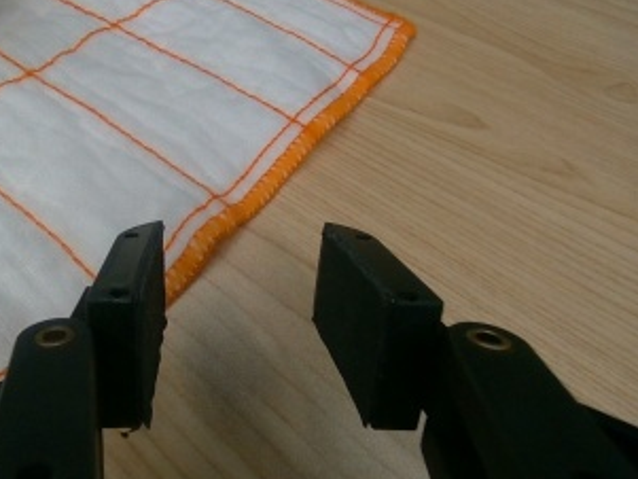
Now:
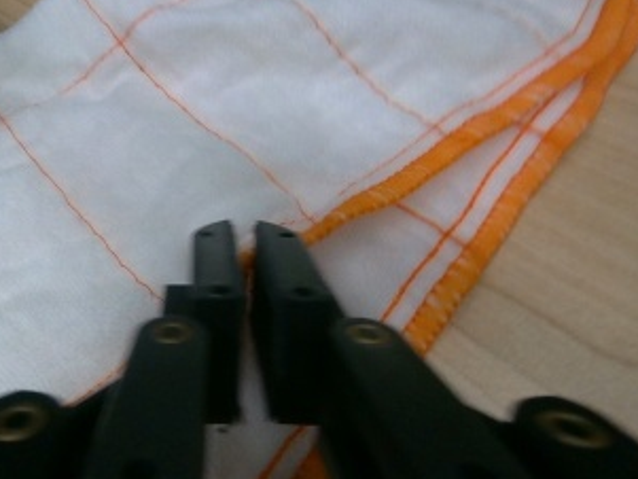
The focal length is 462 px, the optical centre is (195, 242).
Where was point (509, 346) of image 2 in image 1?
[278, 283]
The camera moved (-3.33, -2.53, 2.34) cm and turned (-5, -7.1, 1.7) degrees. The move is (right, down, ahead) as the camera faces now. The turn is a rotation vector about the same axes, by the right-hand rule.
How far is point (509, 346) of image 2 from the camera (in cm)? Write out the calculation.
Same point in image 1: (278, 283)
Lens distortion: small
Without the rotation = (278, 283) rotated by (5, 7.1, -1.7) degrees = (339, 240)
Parallax in x = 339 - 509 = -170 px
Pixels from centre = 339 - 195 = 144 px
Depth = (focal length * move right - pixels from centre * move ahead) / parallax = (462 * (-3.33) - 144 * 2.34) / (-170) = (-1538.46 - 336.96) / (-170) = -1875.42 / (-170) = 11.0 cm
